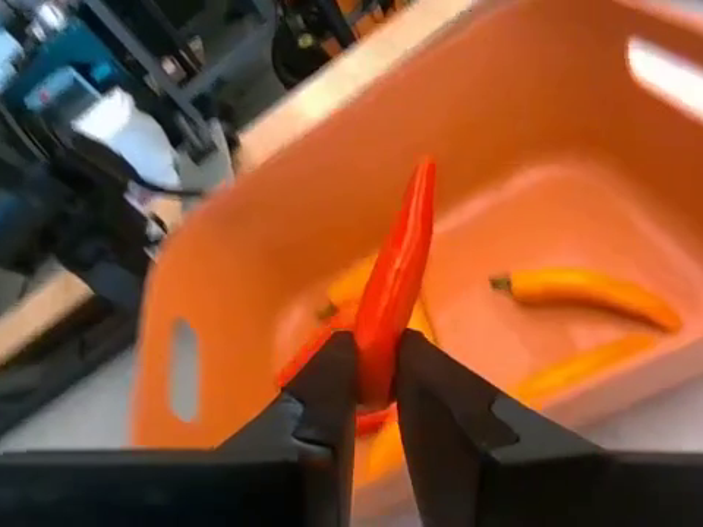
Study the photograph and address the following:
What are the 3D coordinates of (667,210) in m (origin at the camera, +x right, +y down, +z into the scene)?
(0.117, -0.020, 0.180)

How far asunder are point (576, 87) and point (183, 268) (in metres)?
0.18

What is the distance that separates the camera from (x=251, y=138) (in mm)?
434

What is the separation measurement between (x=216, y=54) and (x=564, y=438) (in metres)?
2.55

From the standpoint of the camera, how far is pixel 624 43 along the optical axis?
16.3cm

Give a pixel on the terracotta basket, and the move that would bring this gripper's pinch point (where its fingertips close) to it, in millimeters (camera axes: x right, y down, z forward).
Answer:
[551,132], offset (84, -79, 109)

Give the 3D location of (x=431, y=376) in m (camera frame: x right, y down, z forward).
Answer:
(0.014, 0.019, 0.082)

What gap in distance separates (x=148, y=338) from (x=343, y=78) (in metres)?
0.31

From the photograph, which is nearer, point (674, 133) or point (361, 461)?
point (674, 133)

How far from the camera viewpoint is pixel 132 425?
0.15 m

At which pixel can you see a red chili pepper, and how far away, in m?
(397, 278), 0.105 m

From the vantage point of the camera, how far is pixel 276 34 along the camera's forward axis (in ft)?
5.73

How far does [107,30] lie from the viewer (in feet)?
6.52

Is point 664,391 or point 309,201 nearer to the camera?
point 664,391

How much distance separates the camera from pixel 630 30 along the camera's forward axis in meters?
0.16

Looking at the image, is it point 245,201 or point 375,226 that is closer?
point 245,201

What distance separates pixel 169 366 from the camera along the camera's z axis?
0.18 m

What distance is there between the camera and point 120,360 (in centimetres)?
32.0
